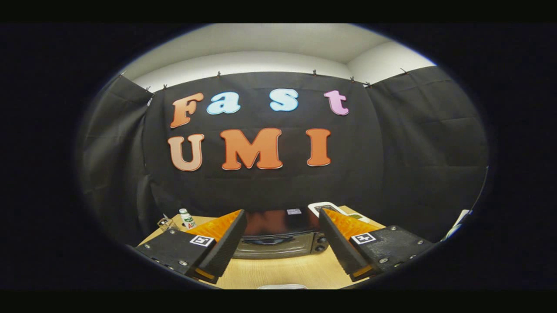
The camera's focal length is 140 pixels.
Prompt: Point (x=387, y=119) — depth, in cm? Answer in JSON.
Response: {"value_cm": 87.1}

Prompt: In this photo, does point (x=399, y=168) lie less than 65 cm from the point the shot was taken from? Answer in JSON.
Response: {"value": false}

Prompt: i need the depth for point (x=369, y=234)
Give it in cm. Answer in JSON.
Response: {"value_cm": 7.1}

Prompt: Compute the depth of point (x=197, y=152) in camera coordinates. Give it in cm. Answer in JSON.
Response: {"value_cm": 84.2}

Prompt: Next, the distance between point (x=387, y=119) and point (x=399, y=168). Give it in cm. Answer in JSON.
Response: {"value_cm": 45.5}

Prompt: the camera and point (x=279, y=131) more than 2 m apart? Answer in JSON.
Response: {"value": false}

